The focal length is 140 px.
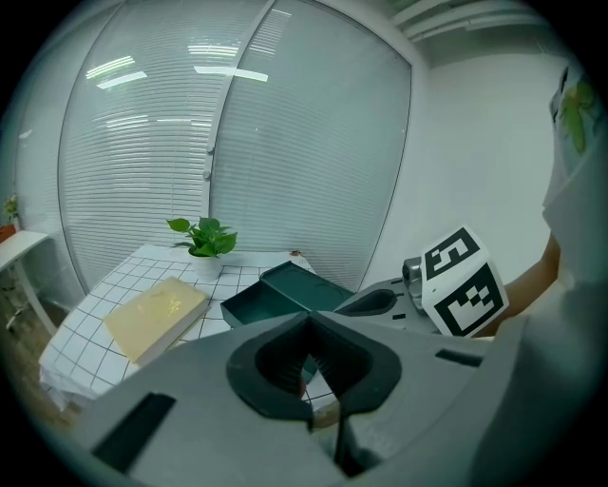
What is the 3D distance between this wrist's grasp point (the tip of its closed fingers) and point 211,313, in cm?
33.6

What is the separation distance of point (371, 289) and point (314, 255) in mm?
675

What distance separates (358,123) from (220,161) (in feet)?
2.41

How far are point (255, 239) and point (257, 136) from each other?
47.7 centimetres

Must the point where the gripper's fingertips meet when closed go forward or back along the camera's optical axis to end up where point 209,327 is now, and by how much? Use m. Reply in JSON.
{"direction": "forward", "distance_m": 0.157}

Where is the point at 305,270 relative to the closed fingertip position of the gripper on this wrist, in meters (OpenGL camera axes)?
(-0.007, -0.037, -0.358)

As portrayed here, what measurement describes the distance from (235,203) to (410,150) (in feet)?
3.74

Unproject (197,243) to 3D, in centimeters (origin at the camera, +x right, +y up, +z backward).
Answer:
(-31.8, -0.2, -36.4)

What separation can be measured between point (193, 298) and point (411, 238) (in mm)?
1071

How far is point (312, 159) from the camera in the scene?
63.7 centimetres

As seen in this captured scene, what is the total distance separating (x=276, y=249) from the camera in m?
0.76

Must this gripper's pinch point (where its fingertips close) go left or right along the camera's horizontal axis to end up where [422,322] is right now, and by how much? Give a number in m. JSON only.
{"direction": "right", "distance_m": 0.097}

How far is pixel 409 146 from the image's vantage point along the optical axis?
29.48 inches

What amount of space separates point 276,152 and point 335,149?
1.001ft

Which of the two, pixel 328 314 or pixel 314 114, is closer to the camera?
pixel 328 314

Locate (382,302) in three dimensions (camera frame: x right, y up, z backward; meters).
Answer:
(0.109, -0.085, -0.181)

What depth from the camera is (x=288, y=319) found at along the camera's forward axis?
0.307ft

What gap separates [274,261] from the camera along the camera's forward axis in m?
0.63

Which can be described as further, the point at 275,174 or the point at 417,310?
the point at 275,174

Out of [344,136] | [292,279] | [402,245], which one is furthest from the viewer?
[402,245]

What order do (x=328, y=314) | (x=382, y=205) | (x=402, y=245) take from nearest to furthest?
(x=328, y=314), (x=402, y=245), (x=382, y=205)

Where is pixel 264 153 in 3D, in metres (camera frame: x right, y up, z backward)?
(-0.179, 0.394, -0.558)

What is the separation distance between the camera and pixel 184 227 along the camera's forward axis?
1.175ft

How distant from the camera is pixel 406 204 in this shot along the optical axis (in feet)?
2.68

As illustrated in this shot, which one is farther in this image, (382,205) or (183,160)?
(382,205)

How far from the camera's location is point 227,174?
21.23 inches

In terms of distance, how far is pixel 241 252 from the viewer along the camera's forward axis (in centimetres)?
63.9
